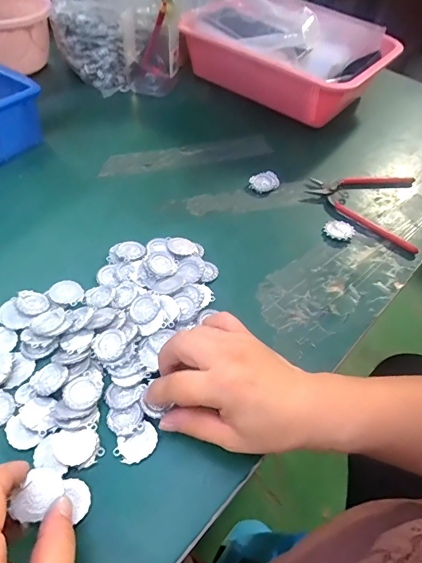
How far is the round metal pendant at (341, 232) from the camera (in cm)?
45.4
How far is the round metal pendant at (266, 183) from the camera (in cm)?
49.9
